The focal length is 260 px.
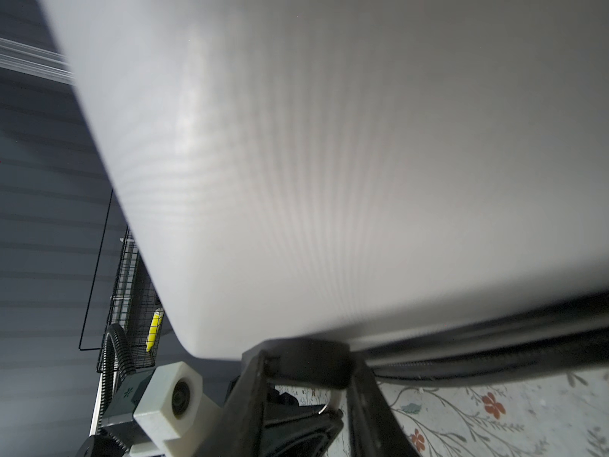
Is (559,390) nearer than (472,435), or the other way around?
(559,390)

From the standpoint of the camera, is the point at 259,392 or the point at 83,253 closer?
the point at 259,392

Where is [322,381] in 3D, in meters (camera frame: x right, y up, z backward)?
(0.006, -0.044, -0.080)

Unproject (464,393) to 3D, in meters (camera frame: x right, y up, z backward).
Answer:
(0.121, -0.116, -0.193)

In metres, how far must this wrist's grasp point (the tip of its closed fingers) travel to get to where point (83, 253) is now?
0.718

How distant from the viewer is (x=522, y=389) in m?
0.158

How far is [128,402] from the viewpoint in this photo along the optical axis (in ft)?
0.536

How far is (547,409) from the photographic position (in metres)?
0.147

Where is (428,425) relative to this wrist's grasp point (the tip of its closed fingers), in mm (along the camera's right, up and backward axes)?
(106, -110, -126)

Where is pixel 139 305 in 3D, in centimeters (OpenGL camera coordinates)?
(-38.7, -16.8, -61.2)

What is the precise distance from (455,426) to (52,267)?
2.555 feet

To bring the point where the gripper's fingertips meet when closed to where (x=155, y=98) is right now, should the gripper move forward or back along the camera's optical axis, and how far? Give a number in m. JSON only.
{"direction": "back", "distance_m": 0.051}

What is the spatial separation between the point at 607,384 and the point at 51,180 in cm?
88.7

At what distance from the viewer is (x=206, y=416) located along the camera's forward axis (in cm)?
19.7

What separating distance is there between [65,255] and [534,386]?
31.81 inches

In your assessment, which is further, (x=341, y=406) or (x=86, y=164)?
(x=86, y=164)

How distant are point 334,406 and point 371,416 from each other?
5.62 inches

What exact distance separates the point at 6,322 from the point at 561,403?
86.6 cm

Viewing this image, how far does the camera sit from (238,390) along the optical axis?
0.071m

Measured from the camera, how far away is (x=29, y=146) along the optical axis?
58.8 cm

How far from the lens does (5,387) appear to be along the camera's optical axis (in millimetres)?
534

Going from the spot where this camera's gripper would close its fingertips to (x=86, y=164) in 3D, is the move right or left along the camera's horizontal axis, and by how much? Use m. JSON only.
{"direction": "left", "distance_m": 0.523}

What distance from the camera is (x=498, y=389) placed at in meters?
0.171

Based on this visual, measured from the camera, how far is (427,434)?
0.725 feet

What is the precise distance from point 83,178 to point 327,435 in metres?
0.739

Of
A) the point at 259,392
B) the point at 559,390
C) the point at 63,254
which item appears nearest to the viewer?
the point at 259,392

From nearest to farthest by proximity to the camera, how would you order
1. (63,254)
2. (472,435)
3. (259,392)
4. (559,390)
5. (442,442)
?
(259,392) < (559,390) < (472,435) < (442,442) < (63,254)
